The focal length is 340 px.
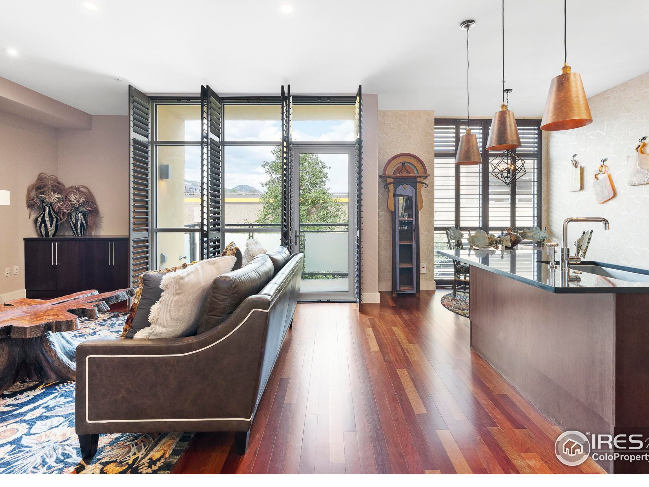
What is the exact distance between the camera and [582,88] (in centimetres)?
168

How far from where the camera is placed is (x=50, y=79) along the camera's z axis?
13.6ft

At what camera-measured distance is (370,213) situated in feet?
15.4

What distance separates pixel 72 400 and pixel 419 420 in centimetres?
218

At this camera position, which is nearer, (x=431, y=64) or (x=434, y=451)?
(x=434, y=451)

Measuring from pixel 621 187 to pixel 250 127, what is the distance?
16.7 ft

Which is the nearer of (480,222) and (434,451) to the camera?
(434,451)

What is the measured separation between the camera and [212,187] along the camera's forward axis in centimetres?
457

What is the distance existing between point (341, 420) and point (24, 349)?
2.28 meters

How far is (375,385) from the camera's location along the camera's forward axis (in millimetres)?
2388

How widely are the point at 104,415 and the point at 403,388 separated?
1.73 meters

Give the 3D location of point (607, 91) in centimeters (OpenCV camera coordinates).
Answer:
(389, -209, 448)

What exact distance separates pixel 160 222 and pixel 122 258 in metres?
0.74

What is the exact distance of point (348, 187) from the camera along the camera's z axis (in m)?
4.79

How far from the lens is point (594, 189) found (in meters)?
4.76

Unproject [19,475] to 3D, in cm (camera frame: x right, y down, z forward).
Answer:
(-132, 100, 152)

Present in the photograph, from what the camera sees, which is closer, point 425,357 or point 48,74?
point 425,357

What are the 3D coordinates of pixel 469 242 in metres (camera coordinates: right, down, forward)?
(1.30, -0.01, 2.99)

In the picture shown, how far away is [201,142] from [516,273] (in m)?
3.98

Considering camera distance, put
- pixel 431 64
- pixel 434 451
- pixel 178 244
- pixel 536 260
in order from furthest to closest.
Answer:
pixel 178 244
pixel 431 64
pixel 536 260
pixel 434 451

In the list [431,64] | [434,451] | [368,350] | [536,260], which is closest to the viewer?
[434,451]

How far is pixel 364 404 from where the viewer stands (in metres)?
2.14

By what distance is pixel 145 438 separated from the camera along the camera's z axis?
1.82 metres
